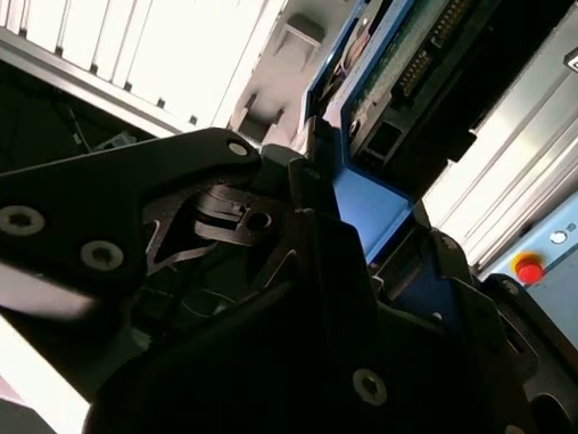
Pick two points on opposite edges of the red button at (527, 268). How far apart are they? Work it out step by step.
Physical size ≈ 3.1 cm
Opposite edges: (523, 258), (535, 283)
Apparent size = √((535 - 523)² + (283 - 258)²) = 28 px
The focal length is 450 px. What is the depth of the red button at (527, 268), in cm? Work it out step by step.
Depth = focal length · physical size / apparent size = 450 · 3.1 / 28 = 49.8 cm
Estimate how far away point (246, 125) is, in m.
0.495
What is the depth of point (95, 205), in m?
0.075
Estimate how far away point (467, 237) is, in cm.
56.7
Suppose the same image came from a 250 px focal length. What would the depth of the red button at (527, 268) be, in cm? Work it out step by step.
Depth = focal length · physical size / apparent size = 250 · 3.1 / 28 = 27.7 cm
